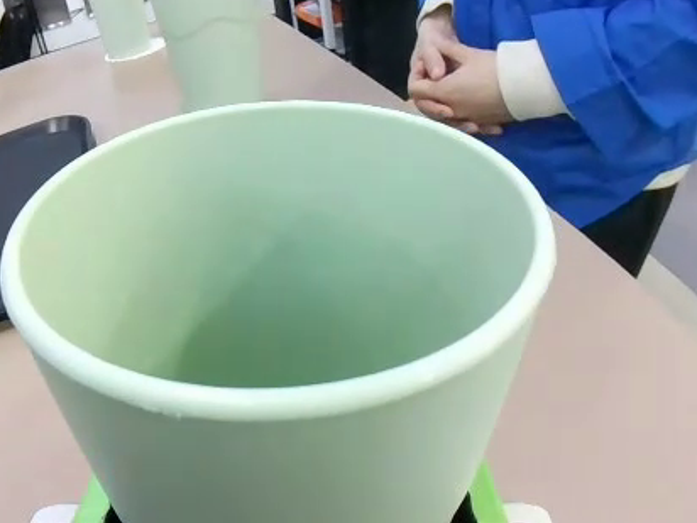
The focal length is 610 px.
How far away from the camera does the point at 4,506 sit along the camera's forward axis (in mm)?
239

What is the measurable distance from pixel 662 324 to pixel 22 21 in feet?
13.360

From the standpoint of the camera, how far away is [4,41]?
3306mm

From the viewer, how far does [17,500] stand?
243 mm

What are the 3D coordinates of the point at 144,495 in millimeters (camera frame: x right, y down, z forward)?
(-26, 30, 72)

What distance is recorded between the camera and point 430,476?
75 mm

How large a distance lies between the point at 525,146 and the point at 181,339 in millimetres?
522

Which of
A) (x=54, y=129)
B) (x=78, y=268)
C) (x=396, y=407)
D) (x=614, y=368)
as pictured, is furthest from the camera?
(x=54, y=129)

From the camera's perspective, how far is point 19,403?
29.2 centimetres

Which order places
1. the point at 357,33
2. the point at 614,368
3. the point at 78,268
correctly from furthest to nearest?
the point at 357,33
the point at 614,368
the point at 78,268

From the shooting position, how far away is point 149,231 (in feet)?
0.367

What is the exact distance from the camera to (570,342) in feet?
0.987

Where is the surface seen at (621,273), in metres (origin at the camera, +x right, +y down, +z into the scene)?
(0.163, 0.006, 0.342)

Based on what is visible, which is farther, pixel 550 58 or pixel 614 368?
pixel 550 58

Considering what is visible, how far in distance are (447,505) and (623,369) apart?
232 mm

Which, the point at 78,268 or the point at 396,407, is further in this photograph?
the point at 78,268

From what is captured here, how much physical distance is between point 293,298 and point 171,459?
0.071 meters

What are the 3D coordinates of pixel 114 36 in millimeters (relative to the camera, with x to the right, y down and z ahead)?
(-321, -320, 778)

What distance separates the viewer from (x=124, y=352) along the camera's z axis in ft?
0.364

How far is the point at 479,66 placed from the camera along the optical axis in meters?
0.555

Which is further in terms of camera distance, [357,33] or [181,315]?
[357,33]

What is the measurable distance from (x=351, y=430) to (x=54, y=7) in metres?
4.297

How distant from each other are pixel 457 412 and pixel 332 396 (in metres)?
0.018
